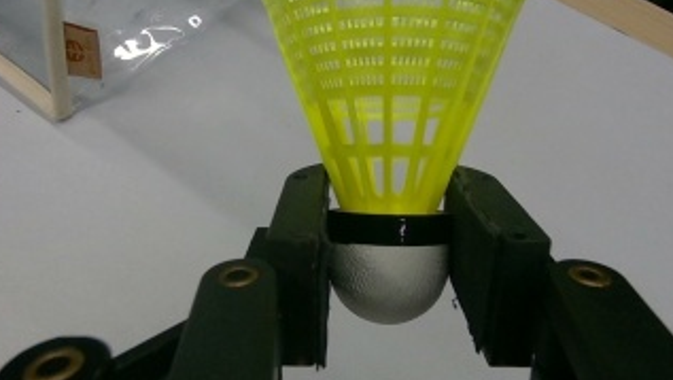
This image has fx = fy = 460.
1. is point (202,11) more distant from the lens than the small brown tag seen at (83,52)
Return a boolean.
true
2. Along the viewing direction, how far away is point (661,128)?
approx. 30.8 cm
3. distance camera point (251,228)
approx. 25.4 cm
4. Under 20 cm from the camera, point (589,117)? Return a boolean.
false
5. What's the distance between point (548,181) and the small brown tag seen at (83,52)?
approx. 28.2 cm
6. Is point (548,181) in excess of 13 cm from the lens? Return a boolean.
true
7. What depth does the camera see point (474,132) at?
approx. 29.6 cm
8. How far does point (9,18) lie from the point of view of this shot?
approx. 30.9 cm
